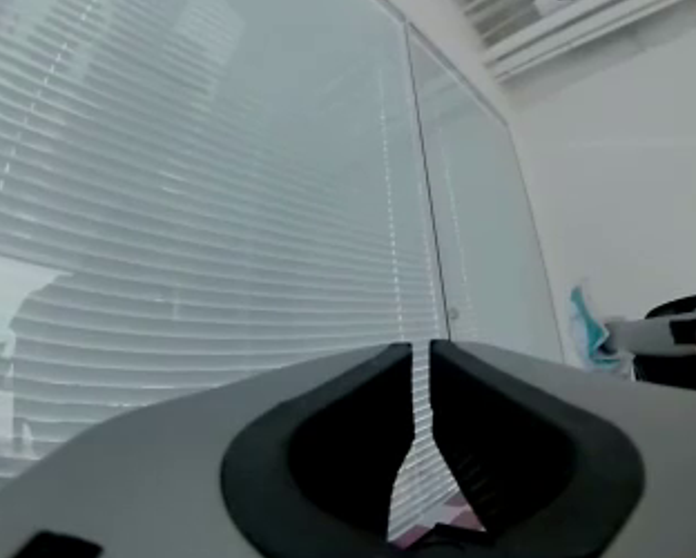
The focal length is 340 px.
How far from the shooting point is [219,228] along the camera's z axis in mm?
544

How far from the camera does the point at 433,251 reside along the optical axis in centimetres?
95.4

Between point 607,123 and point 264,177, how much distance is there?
2103mm

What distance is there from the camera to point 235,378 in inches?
20.79

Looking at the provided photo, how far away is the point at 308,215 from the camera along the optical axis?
0.676m

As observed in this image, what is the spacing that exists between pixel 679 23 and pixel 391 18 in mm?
2089

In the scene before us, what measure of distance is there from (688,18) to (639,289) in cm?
189.8

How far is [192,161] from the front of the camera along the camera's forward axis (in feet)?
1.707

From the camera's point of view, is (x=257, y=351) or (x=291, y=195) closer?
(x=257, y=351)

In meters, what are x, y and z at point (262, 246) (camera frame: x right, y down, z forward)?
(-0.150, -0.053, 0.595)

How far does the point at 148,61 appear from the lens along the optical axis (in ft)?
1.524

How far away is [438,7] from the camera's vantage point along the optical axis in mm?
1405

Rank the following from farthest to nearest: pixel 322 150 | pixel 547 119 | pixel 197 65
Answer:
pixel 547 119
pixel 322 150
pixel 197 65

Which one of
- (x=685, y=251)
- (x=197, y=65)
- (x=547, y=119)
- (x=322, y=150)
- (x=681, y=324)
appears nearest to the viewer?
(x=681, y=324)

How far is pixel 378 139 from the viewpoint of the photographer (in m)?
0.868

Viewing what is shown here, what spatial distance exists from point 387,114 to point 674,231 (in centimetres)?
167.3

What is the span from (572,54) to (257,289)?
2.598 metres

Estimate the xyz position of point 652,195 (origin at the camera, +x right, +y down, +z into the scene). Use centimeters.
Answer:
(166.7, -37.7, 134.3)

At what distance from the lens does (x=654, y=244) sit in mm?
1339

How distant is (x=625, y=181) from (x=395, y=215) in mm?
1600

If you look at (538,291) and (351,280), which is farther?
(538,291)

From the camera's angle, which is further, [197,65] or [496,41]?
[496,41]

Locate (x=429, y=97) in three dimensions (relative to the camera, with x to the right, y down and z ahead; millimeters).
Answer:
(297, -695, 1133)
